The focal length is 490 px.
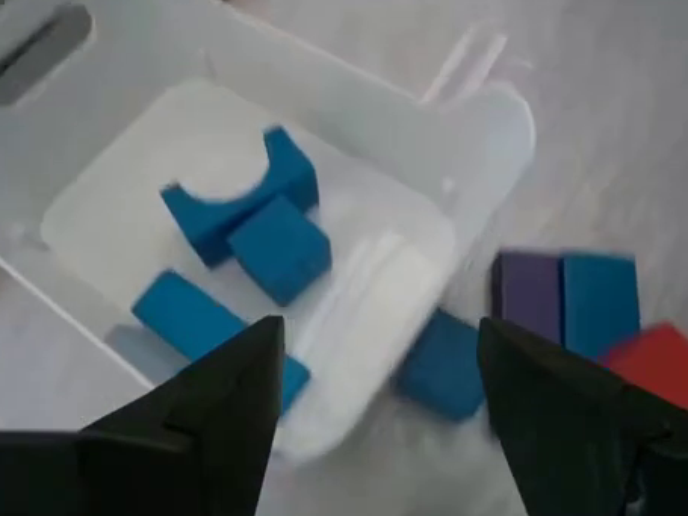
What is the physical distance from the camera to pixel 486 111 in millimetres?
171

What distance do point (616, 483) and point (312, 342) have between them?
15.4 centimetres

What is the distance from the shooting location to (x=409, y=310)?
213 mm

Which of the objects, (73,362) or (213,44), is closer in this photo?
(73,362)

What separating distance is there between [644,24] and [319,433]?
0.280 meters

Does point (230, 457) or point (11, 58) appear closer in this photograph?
point (230, 457)

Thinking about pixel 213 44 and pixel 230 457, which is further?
pixel 213 44

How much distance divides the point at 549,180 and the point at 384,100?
0.095m

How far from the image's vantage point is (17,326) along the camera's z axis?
0.719 feet

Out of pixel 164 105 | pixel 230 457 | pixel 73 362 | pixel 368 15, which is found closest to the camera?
pixel 230 457

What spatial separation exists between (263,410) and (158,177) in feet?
0.611

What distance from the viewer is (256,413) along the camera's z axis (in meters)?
0.083

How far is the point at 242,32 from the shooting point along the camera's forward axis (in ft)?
0.739

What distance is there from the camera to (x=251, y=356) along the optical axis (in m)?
0.084

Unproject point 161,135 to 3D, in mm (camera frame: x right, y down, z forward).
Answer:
(-96, -64, 252)

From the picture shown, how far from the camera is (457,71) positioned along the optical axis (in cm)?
26.9

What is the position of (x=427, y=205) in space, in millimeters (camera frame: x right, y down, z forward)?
(39, -25, 232)

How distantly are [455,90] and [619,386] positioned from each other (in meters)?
0.220

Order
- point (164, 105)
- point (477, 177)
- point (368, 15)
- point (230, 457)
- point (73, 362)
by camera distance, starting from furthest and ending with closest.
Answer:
point (368, 15) → point (164, 105) → point (73, 362) → point (477, 177) → point (230, 457)

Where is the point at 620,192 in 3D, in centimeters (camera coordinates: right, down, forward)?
(13.1, -3.1, 23.7)

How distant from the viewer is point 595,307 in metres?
0.199

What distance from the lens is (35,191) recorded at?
225 mm

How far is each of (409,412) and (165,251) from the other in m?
0.131
